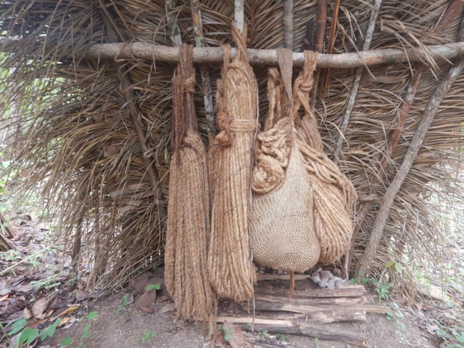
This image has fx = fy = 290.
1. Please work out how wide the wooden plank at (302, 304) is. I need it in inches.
2.3in or so.
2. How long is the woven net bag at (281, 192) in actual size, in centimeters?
Around 72.9cm long.
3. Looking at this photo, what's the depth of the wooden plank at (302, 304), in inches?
Depth: 50.5in.
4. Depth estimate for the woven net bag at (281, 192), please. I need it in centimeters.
Roughly 103.2cm.
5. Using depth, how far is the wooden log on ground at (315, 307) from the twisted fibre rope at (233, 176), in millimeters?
Looks like 722mm.
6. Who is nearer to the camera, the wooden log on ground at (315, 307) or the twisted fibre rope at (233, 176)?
It's the twisted fibre rope.
